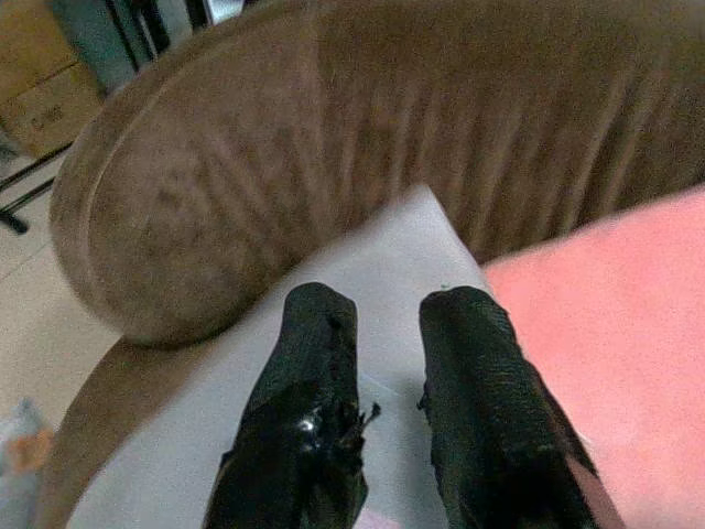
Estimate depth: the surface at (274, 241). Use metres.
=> Looks like 0.528 m.
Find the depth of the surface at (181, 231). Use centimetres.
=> The camera is 48.1 cm from the surface at (181, 231).
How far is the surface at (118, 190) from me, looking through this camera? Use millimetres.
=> Somewhere near 447 mm.
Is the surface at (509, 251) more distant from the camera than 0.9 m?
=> No.
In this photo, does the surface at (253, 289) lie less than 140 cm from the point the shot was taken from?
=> Yes.
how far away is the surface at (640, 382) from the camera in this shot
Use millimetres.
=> Depth: 264 mm.
